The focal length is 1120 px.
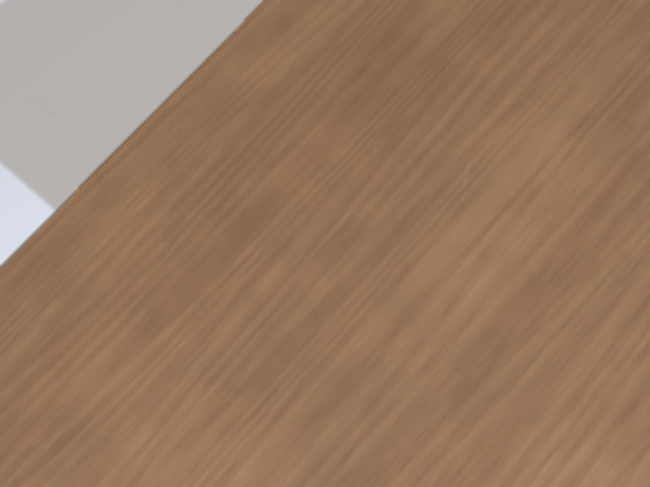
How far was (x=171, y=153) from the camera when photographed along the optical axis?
561 mm

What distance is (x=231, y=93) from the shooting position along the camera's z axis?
56.6 cm

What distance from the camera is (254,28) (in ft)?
1.898

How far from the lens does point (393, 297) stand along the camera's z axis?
19.72 inches

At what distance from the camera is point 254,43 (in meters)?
0.575

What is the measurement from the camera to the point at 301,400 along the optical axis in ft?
1.616
